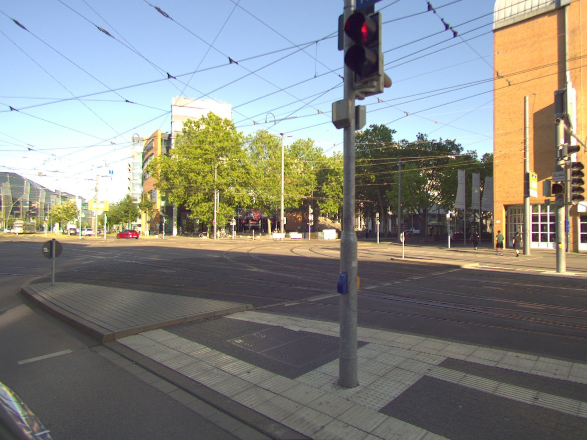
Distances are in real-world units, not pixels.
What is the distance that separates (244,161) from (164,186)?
1347cm

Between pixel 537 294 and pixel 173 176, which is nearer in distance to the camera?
pixel 537 294

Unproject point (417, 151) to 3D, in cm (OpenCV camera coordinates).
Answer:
(2082, -1122, 6094)

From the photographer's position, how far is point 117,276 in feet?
36.8

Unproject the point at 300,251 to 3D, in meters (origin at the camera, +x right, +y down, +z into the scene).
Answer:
(0.50, 2.16, 25.84)

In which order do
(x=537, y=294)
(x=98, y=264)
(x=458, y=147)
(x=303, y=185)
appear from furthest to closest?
1. (x=303, y=185)
2. (x=458, y=147)
3. (x=98, y=264)
4. (x=537, y=294)

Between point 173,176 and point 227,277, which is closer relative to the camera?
point 227,277

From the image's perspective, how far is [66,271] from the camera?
12755 millimetres

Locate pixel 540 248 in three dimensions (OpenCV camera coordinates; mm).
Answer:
(20429, 2252, 29792)

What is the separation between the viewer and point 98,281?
32.6ft

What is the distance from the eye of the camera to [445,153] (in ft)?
196

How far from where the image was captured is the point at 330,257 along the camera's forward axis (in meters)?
20.3

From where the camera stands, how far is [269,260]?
1716cm

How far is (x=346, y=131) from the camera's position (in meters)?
3.27

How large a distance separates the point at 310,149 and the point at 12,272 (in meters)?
68.6

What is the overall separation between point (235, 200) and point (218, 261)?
47.0 m

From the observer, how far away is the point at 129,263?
15387 mm

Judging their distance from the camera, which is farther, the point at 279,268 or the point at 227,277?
the point at 279,268

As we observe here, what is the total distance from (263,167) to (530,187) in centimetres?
4830

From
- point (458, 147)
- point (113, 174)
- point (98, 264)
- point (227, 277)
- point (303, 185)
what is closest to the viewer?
point (227, 277)

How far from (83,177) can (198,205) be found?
3195 centimetres

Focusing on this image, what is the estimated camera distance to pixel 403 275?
1170 cm

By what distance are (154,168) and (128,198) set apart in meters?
15.4
